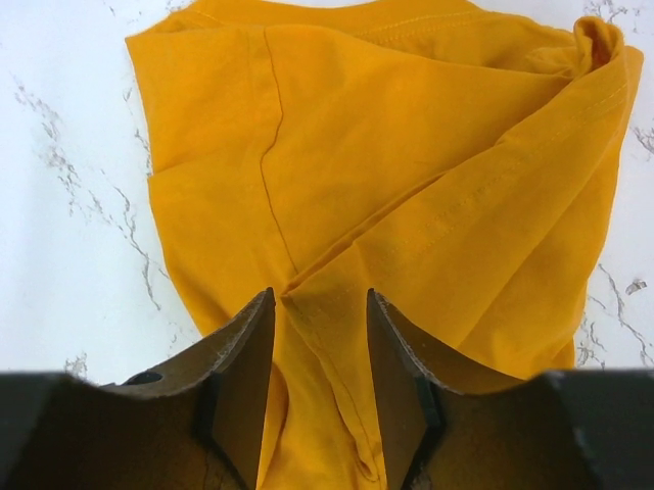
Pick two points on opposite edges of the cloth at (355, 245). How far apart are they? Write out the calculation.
Real size: about 19.7 cm
Edges: (162, 245), (602, 245)
Apparent size = 602 - 162 = 440 px
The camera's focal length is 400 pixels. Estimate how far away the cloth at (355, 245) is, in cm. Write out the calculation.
Distance from the camera = focal length * real size / apparent size = 400 * 19.7 / 440 = 17.9 cm
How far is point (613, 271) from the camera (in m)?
0.192
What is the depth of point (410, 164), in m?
0.182
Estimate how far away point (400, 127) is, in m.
0.182
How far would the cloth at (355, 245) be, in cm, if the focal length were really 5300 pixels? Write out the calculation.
Distance from the camera = focal length * real size / apparent size = 5300 * 19.7 / 440 = 237.3 cm
